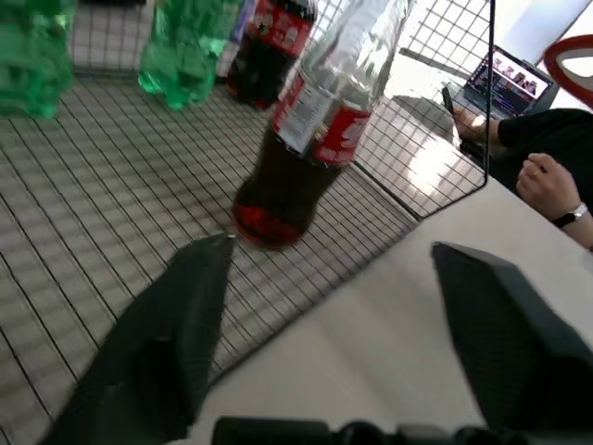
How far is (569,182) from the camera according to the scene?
0.676 metres

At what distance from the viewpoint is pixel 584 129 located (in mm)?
930

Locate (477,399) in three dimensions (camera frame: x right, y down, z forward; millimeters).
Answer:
(40, 39, 79)

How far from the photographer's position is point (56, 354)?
5.46 inches

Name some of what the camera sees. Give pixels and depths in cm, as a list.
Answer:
- bottle (306, 139): 19.3 cm

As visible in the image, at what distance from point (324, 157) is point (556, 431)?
15.6cm

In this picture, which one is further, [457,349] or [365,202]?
[365,202]

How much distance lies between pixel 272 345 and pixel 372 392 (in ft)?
0.192

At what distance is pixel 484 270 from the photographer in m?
0.079

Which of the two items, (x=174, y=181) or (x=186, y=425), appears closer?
(x=186, y=425)

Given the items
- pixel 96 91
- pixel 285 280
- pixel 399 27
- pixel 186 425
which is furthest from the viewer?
pixel 96 91

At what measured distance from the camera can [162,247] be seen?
0.662ft

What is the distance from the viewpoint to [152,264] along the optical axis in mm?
190

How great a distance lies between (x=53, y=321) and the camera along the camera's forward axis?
0.148 meters

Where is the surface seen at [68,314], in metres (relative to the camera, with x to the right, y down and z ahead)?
(-0.097, 0.039, 0.152)

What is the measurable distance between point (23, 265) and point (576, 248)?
651 millimetres

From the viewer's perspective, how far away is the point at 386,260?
279mm

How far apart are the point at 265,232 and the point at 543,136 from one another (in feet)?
3.537
